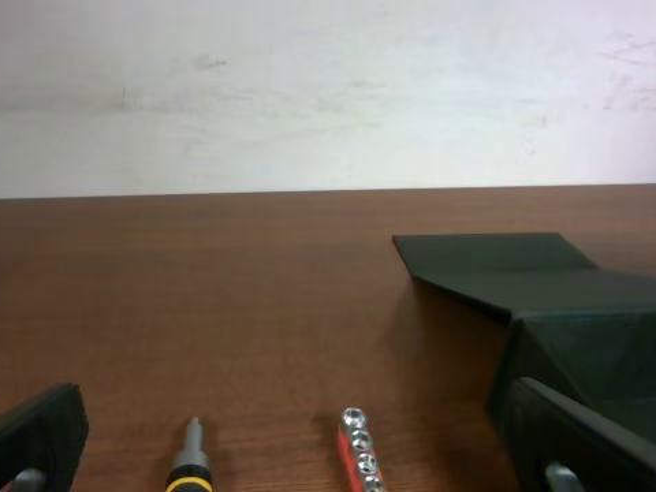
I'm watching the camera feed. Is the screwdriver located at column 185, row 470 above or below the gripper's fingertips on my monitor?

Below.

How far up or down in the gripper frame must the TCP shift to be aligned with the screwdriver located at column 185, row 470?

0.143 m down.

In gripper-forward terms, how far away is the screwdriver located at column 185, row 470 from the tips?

Roughly 0.091 m.

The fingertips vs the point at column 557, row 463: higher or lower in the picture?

Higher.

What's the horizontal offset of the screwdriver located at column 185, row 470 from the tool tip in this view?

0.061 m left.

